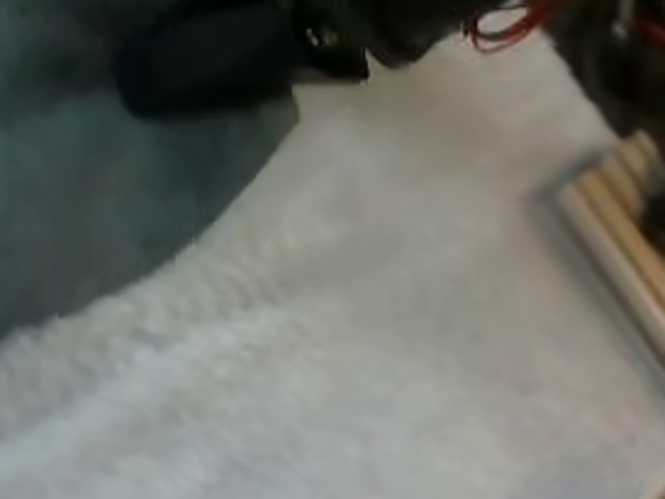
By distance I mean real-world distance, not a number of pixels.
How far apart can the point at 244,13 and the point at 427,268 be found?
0.461ft

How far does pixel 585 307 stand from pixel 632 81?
0.622m

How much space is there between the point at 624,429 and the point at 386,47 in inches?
8.71

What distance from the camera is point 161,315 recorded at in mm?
462

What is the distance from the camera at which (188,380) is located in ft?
1.497

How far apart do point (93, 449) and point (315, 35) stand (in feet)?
0.461

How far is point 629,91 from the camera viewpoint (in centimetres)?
118.5

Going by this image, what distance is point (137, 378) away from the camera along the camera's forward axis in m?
0.444

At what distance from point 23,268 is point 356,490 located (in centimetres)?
13.0

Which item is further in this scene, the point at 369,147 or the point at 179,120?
the point at 369,147

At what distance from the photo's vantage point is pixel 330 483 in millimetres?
473

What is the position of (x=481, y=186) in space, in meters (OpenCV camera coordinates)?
(0.058, -0.025, 0.595)

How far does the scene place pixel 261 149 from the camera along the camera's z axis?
1.694 ft

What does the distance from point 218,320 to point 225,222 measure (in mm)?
39

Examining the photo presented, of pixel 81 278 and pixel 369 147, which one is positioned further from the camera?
pixel 369 147

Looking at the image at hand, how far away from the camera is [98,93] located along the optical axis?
481mm

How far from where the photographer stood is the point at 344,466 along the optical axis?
0.480 metres

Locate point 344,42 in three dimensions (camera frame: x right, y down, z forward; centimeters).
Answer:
(0.3, -6.2, 44.9)

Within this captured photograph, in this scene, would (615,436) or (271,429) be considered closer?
(271,429)

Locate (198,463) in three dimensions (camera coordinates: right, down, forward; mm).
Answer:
(-40, 65, 443)

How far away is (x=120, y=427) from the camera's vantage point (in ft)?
1.416
